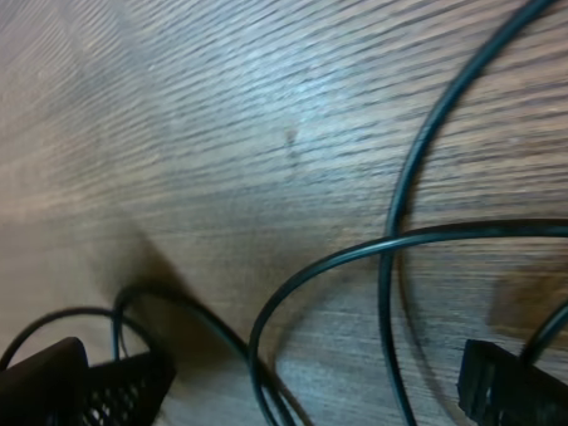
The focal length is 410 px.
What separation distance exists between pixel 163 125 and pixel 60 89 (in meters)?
0.076

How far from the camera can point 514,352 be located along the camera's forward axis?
103 mm

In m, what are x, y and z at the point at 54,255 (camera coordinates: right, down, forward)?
(-0.143, 0.027, 0.251)

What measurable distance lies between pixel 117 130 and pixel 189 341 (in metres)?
0.100

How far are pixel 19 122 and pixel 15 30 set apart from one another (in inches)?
1.99

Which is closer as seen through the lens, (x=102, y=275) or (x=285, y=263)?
(x=285, y=263)

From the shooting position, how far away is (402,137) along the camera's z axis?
0.104 m

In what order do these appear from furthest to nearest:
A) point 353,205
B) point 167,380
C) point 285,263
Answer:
point 167,380 → point 285,263 → point 353,205

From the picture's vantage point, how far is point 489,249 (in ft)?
0.326

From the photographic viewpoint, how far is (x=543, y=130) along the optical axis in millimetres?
86

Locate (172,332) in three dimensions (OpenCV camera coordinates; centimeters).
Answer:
(-5.3, 5.7, 19.4)

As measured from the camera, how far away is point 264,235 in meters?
0.142

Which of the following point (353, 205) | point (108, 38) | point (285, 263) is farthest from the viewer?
point (108, 38)

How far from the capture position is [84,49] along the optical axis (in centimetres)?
17.3

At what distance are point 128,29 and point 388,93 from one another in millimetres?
107

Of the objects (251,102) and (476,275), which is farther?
(251,102)

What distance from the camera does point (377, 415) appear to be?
0.441 ft

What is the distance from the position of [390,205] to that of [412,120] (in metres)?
0.023

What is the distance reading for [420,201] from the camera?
0.106 m

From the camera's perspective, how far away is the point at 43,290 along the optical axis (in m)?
0.278

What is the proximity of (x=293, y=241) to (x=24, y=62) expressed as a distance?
0.177m

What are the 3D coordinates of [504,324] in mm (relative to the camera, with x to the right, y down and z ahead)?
(55, 28, 102)

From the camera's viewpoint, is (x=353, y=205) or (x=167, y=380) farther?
(x=167, y=380)
